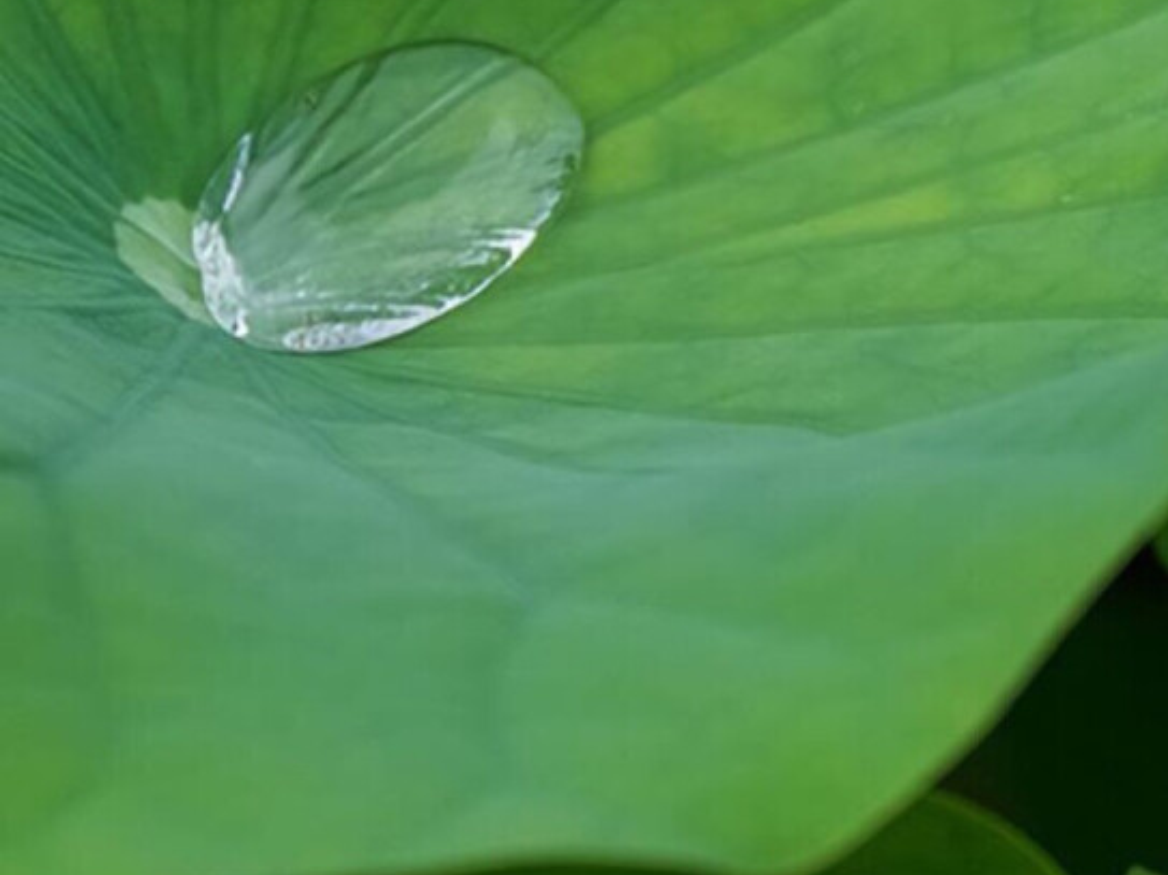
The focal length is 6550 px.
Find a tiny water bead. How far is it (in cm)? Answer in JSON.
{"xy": [364, 201], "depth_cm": 46.3}
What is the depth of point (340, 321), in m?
0.457
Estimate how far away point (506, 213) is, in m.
0.463
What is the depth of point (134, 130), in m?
0.466
